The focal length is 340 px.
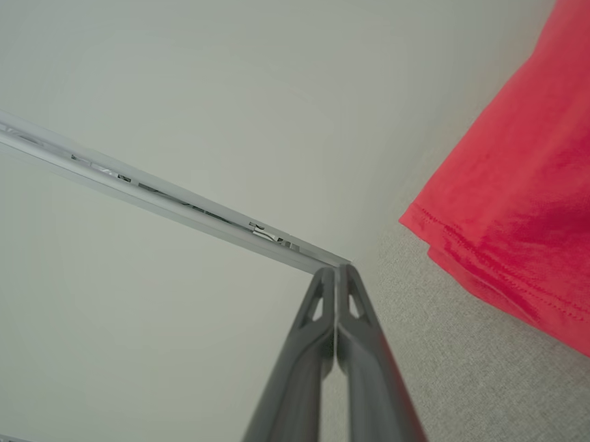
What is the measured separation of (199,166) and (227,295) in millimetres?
313

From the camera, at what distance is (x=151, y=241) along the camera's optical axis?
77.2 cm

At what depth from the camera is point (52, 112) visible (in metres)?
0.669

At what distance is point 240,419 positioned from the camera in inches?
39.95

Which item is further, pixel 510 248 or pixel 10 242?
pixel 10 242

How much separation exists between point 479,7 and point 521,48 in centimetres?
35.4

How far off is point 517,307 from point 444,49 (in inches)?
24.06

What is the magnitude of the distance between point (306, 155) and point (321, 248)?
221mm

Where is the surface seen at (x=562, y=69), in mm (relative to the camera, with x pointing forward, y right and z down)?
(170, 144, -83)

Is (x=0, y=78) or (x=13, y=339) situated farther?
(x=13, y=339)

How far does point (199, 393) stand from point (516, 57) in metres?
1.047

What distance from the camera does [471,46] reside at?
1.987 feet

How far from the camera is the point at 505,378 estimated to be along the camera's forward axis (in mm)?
174

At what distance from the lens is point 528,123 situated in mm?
178

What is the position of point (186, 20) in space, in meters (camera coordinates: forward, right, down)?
(0.604, -0.179, -0.335)

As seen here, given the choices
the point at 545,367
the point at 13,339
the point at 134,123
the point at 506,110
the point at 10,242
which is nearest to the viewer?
the point at 545,367

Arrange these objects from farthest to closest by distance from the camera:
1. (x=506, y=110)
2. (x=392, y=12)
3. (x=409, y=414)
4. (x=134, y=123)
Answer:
(x=134, y=123) > (x=392, y=12) > (x=506, y=110) > (x=409, y=414)

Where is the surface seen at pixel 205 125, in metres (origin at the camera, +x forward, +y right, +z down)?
(0.676, -0.167, -0.179)

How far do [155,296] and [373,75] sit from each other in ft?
2.248

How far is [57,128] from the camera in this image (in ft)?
2.236

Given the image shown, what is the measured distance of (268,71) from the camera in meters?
0.634

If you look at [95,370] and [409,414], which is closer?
[409,414]

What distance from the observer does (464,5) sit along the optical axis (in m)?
0.579
